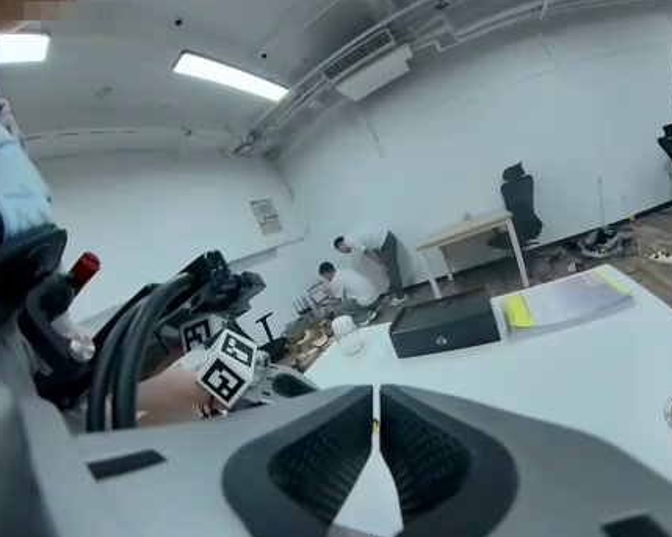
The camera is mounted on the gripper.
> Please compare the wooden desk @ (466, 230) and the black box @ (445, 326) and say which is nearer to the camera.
the black box
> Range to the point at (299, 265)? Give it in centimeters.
385.1 centimeters
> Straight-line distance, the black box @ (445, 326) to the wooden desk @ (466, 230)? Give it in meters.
1.854 meters
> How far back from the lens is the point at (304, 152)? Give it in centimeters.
365.3 centimeters
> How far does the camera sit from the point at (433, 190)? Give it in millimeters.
2830 millimeters
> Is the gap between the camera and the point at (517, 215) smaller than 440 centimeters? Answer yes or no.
yes
